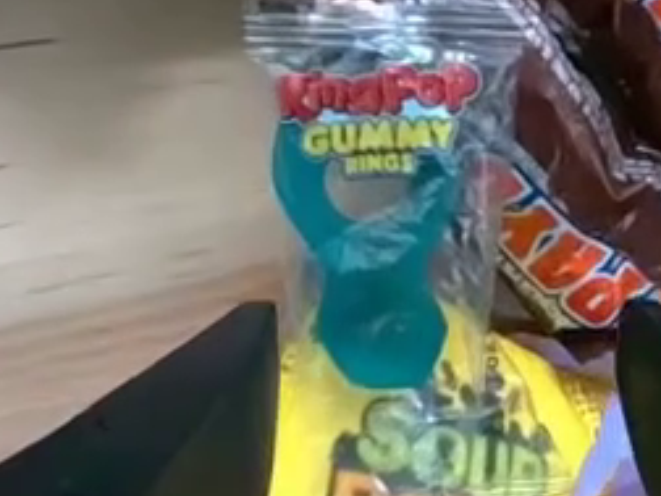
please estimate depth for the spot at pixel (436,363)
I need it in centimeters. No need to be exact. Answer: 13
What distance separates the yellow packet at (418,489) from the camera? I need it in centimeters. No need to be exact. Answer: 14
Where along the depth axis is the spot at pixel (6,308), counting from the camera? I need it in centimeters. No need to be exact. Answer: 15
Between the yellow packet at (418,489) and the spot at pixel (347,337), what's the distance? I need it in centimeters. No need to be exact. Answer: 3
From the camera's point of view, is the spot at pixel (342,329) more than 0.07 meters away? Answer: yes
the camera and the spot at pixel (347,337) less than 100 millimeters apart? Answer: no
